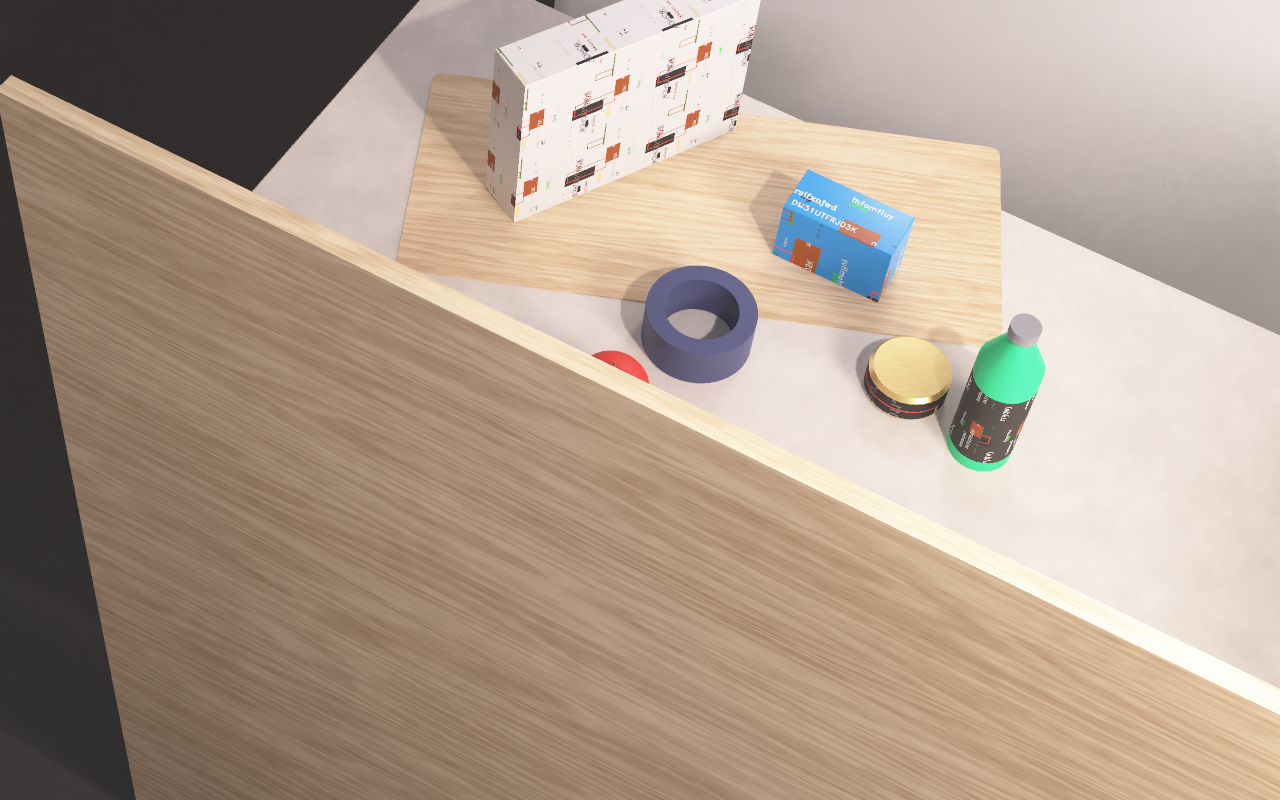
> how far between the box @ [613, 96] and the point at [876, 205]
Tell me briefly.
Best guess: 0.29 m.
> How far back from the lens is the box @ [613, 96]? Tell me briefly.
Its depth is about 2.21 m.
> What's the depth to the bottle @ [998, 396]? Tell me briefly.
About 2.06 m.
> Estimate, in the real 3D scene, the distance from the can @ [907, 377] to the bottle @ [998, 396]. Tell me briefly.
approx 0.14 m
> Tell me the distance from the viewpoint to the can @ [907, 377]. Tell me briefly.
Approximately 2.17 m.
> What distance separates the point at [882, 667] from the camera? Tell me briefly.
The camera is 1.74 m from the point at [882, 667].
